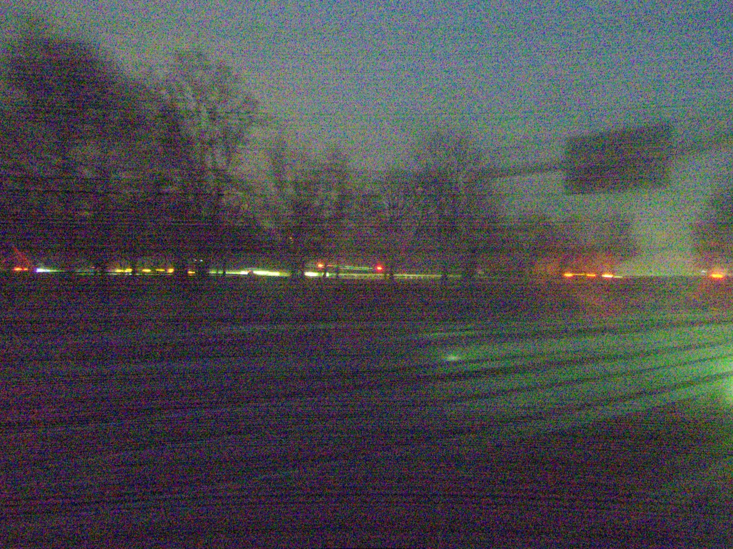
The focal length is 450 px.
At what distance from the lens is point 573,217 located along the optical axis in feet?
249

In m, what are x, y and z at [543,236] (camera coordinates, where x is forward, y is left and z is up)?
(70.87, -27.76, 5.71)

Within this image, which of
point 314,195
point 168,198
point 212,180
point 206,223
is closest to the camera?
point 168,198

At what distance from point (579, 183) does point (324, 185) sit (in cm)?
1300

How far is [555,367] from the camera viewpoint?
3.08 meters

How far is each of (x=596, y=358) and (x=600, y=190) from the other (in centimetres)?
1838

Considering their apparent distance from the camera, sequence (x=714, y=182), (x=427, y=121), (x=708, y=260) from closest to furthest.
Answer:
(x=427, y=121) → (x=714, y=182) → (x=708, y=260)

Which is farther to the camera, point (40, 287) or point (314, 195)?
point (40, 287)

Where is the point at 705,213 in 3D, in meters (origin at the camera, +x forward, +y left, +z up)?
(67.30, -50.68, 8.73)

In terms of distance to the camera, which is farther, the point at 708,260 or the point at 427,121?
the point at 708,260

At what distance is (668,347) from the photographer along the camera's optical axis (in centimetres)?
386

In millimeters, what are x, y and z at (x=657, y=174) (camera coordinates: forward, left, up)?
(17774, -11494, 3779)

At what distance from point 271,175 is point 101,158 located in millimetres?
9948

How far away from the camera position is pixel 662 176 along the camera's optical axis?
58.1 feet

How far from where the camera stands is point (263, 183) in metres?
25.3

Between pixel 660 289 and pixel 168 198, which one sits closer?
pixel 168 198

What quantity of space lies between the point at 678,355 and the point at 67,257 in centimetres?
2224

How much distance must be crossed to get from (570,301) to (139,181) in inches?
1022

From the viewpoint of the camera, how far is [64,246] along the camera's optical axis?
19.5 m

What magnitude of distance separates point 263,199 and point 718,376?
83.1ft

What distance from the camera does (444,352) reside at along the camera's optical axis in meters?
2.51

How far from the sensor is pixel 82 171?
1724 centimetres

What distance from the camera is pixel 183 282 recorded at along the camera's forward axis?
45045 mm
